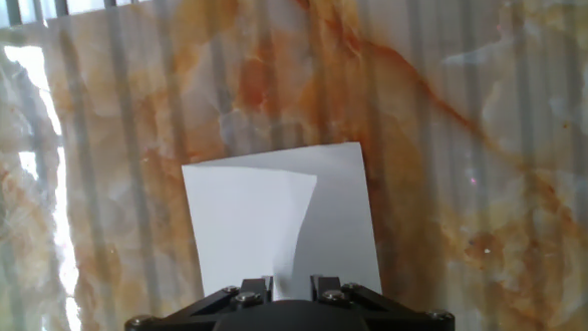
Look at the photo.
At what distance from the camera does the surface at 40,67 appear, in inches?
The depth is 14.6 in.
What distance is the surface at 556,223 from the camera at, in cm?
It's 37.0 cm away.
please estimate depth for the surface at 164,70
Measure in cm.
Close to 36.9 cm.
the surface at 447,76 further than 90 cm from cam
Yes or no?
no
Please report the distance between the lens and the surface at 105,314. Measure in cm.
Somewhere near 39.0 cm.
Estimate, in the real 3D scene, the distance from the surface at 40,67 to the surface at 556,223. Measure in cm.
~43.9 cm
